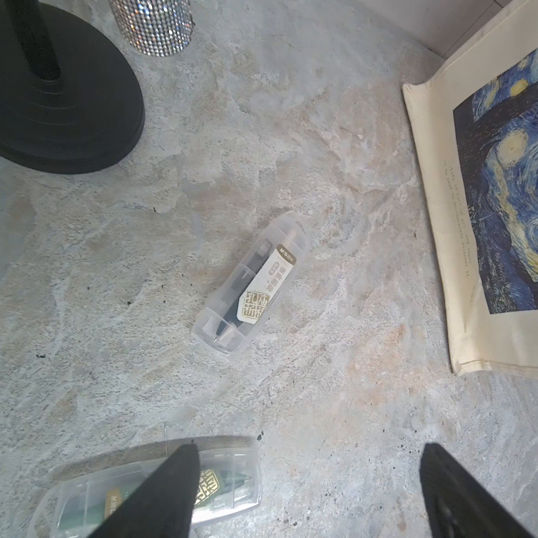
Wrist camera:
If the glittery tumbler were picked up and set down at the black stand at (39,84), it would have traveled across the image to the left.
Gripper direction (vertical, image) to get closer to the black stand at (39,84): up.
